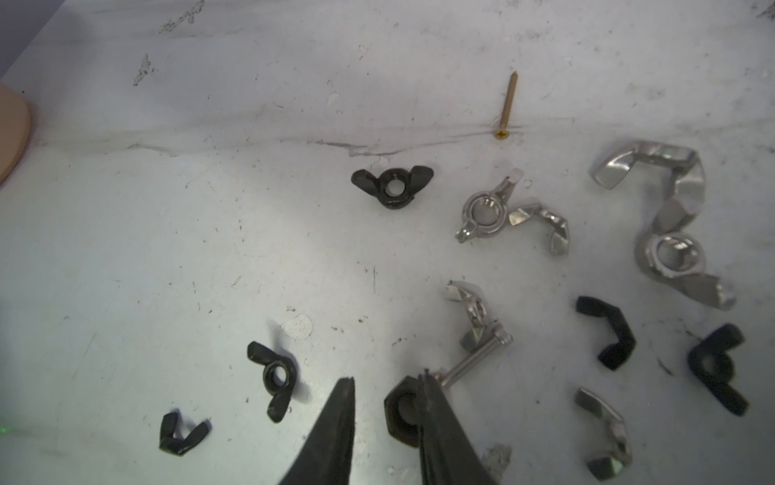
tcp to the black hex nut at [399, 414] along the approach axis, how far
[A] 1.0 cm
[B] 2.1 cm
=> [A]
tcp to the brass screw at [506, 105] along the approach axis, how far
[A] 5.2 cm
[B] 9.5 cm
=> [B]
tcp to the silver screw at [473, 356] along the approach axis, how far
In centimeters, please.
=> 2.2 cm
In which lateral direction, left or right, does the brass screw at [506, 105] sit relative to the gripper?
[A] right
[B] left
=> [A]
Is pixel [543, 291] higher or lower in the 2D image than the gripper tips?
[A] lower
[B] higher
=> [B]
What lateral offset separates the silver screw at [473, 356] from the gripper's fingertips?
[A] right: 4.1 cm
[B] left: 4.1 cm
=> [A]
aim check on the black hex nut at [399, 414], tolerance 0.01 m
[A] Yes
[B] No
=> [B]
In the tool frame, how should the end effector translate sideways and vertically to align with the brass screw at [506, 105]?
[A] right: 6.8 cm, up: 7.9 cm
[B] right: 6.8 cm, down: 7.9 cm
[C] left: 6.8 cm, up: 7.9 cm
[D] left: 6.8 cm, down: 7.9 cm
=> [A]
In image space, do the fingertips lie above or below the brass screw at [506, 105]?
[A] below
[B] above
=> [A]
